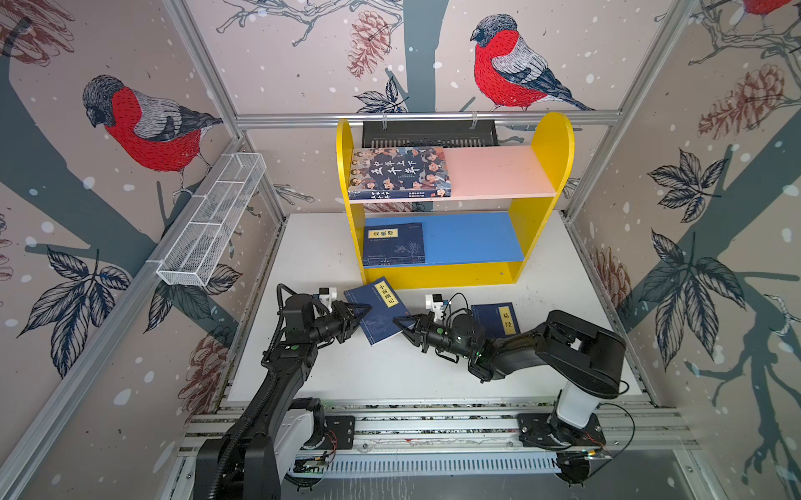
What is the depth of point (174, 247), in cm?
67.3
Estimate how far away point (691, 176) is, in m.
0.71
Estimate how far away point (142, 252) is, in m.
0.66
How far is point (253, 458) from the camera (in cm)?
40.1
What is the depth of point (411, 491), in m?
0.68
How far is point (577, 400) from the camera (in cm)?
56.0
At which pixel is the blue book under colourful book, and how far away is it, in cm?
(389, 244), 92.8 cm
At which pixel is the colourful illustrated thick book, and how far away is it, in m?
(377, 172), 0.723 m
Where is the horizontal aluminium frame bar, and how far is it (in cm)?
(578, 116), 93.7 cm
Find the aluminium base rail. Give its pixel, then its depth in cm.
(394, 441), 73.5 cm
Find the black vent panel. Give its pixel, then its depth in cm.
(396, 134), 95.5 cm
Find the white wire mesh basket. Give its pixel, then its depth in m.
(190, 259), 0.706 m
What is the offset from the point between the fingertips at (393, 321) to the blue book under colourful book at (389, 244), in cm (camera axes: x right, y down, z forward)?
-2.2, -19.6, 14.8
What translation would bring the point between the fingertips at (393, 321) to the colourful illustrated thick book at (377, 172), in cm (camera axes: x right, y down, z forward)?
-3.5, -37.0, -5.8
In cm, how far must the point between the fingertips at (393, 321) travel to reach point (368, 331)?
7.0
